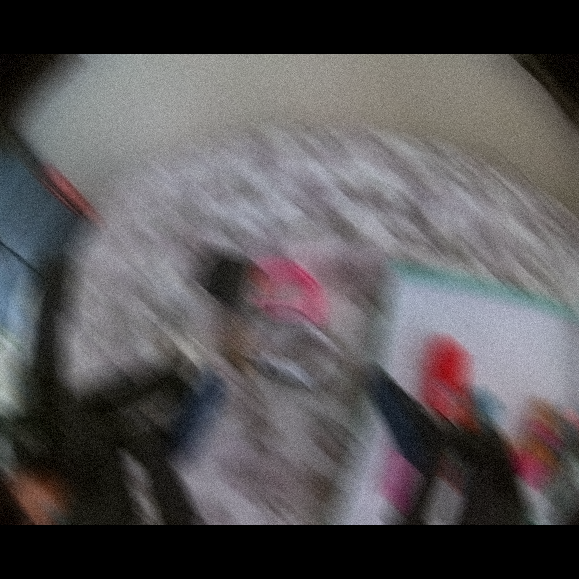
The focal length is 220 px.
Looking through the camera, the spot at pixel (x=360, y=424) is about 5.7 inches away.
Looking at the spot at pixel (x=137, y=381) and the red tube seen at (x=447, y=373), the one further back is the red tube seen at (x=447, y=373).
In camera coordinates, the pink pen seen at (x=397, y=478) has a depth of 4.4 inches.
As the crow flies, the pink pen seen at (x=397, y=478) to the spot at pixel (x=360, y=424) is 2.1 inches.
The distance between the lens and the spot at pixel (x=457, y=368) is 4.7 inches.
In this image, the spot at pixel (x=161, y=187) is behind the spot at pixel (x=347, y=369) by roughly 7.8 inches.
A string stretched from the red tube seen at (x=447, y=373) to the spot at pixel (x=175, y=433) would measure 6.3 inches.
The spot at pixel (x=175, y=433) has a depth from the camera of 2.4 inches.
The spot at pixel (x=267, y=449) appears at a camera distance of 6.0 inches.
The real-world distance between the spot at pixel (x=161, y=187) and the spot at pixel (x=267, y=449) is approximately 19.7 inches.
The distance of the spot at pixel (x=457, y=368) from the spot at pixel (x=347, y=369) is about 3.3 inches.
